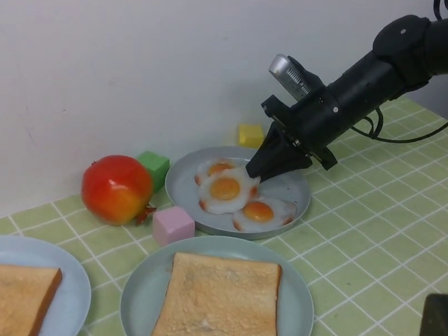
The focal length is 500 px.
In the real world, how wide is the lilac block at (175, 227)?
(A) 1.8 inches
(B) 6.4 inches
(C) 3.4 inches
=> A
